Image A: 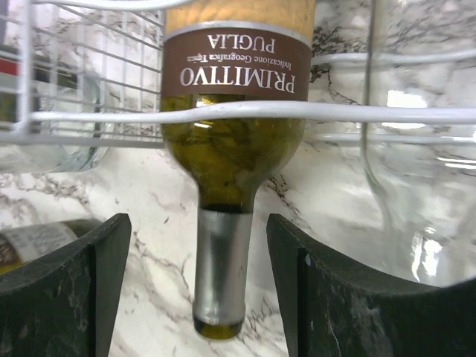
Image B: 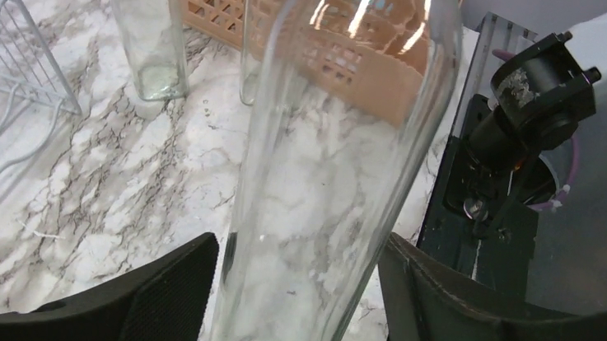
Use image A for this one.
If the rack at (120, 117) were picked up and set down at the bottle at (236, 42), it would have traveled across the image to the right.
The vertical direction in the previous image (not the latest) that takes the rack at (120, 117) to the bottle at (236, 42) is up.
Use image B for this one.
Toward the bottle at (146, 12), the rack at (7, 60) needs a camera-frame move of 17.7 cm right, 1.3 cm up and 7.0 cm back.
